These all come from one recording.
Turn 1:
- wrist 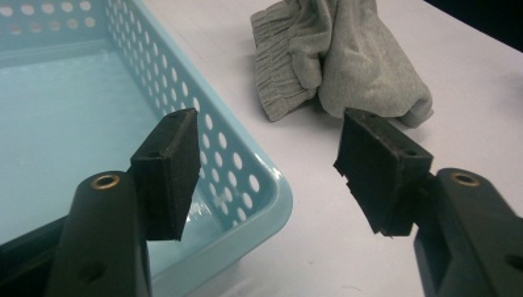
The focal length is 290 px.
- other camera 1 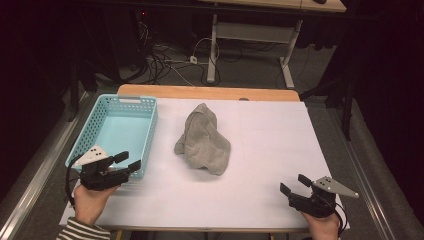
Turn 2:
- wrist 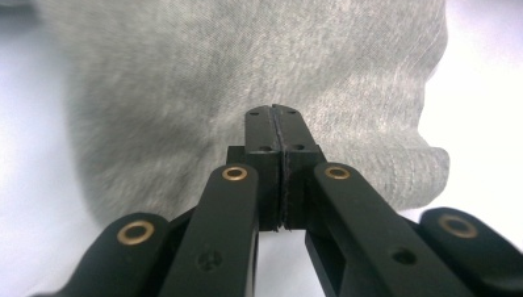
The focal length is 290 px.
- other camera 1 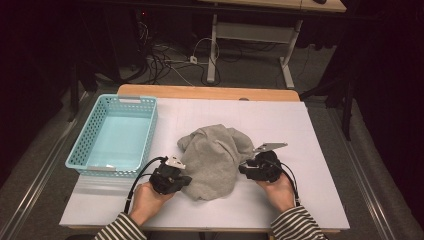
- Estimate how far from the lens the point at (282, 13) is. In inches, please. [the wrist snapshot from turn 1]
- 11.4in from the camera.
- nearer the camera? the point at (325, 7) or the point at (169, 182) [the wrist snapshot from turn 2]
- The point at (169, 182) is nearer the lens.
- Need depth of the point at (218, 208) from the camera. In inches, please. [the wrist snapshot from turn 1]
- 7.2in, roughly.
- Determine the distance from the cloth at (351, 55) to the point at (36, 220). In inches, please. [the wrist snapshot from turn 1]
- Estimated: 9.7in.
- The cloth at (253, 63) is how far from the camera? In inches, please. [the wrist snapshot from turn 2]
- Roughly 4.6in.
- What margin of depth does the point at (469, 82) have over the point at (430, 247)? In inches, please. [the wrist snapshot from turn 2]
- I'd say 3.9in.
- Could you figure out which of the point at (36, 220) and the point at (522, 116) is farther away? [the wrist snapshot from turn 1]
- It's the point at (522, 116).
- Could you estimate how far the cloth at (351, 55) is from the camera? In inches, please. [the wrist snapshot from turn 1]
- Somewhere near 8.9in.
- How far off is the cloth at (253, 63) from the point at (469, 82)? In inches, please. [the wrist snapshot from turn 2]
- Looks like 4.9in.
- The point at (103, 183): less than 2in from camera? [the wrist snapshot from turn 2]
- No.
